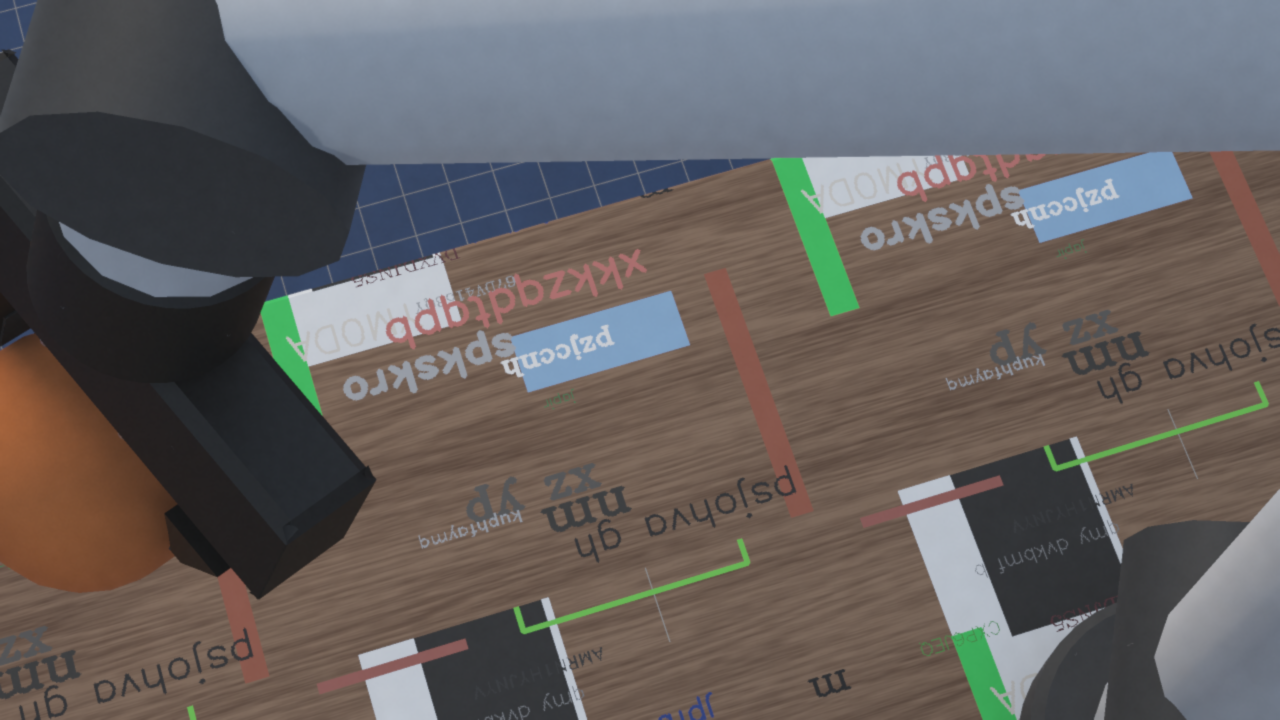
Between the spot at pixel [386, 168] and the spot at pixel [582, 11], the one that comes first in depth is the spot at pixel [582, 11].
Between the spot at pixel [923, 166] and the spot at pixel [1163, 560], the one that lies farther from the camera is the spot at pixel [923, 166].
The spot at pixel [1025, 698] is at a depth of 805 millimetres.
